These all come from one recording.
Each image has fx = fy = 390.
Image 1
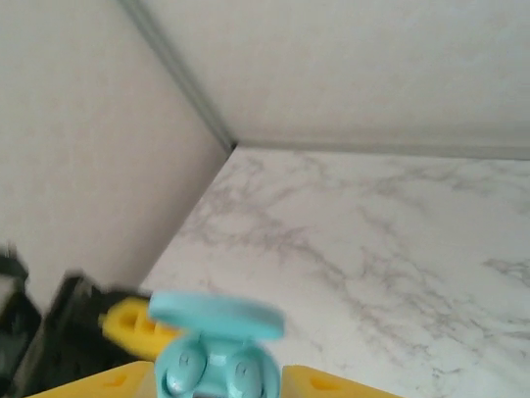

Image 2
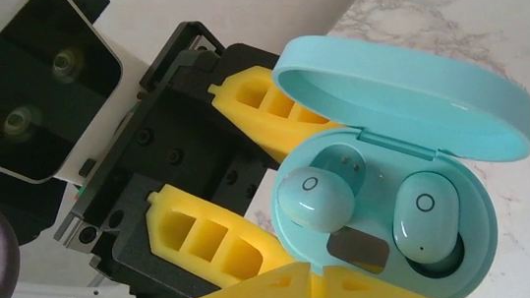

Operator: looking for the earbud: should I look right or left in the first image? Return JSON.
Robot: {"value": "left"}
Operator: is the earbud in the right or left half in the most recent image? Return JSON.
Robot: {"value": "right"}
